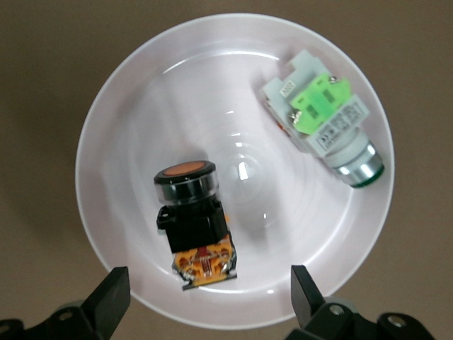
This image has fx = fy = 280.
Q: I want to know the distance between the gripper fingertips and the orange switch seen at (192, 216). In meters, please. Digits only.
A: 0.041
